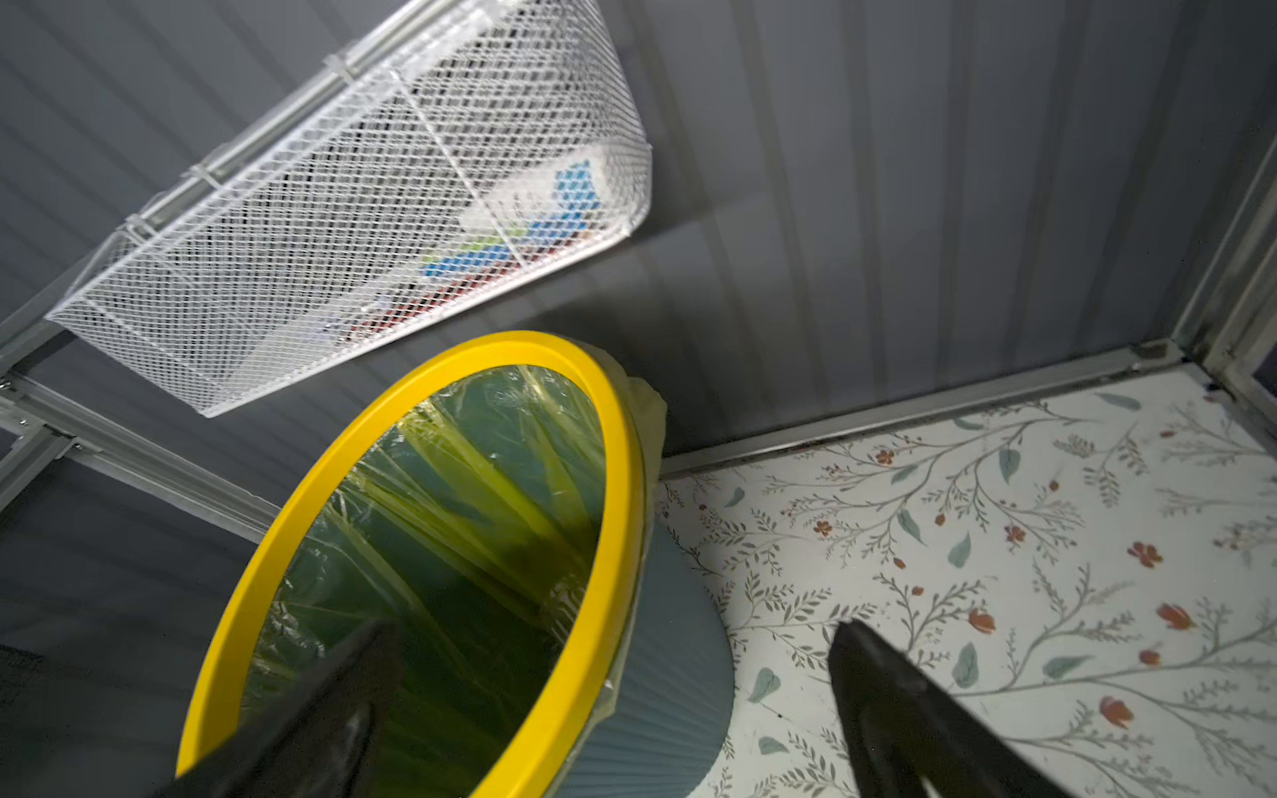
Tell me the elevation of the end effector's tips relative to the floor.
approx. 35.7 centimeters

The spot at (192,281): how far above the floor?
approx. 42.4 centimeters

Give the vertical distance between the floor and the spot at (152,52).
approx. 52.0 centimeters

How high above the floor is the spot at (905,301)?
approx. 11.7 centimeters

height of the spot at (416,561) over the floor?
approx. 20.8 centimeters

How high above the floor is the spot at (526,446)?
approx. 21.8 centimeters

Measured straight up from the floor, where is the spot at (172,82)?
approx. 50.6 centimeters

